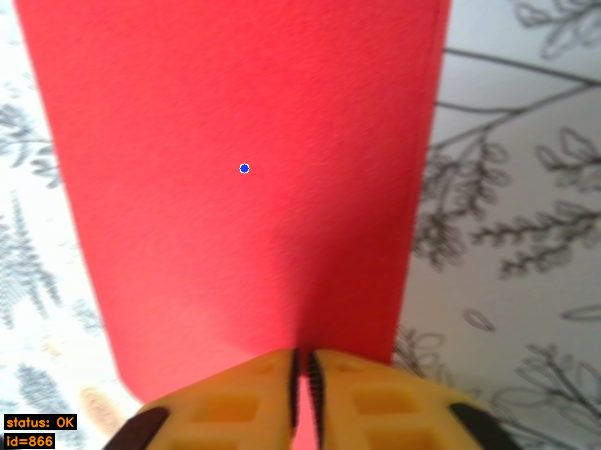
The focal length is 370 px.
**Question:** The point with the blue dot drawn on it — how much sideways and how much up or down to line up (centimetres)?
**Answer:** 1.4 cm left, 4.9 cm up

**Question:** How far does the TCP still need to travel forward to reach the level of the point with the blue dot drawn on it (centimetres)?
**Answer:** 0.6 cm

